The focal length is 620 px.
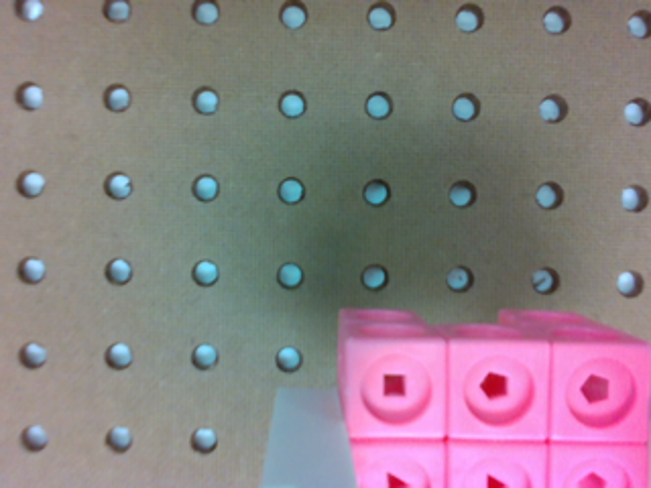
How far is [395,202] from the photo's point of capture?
0.585 ft

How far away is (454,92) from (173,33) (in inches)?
3.15

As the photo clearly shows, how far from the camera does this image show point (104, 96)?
175 millimetres

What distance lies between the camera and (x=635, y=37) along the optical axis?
0.177 metres

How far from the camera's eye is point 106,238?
0.581 feet

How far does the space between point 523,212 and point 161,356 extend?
0.112 metres

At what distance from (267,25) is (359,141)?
0.134ft

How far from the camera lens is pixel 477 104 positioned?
178 mm

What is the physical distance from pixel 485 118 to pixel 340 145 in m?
0.042

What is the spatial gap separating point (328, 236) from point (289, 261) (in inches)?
0.52

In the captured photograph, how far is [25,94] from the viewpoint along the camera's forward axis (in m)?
0.176

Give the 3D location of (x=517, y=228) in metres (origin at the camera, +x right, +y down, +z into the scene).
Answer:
(0.055, -0.004, 0.180)

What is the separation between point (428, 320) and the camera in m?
0.181

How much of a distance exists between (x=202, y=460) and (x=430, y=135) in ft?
0.375

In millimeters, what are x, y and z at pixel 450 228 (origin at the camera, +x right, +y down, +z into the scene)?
(36, -4, 179)

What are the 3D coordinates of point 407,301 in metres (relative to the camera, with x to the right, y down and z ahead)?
(0.023, 0.017, 0.180)

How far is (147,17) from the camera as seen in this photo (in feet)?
0.570

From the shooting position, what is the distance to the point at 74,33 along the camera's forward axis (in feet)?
0.570
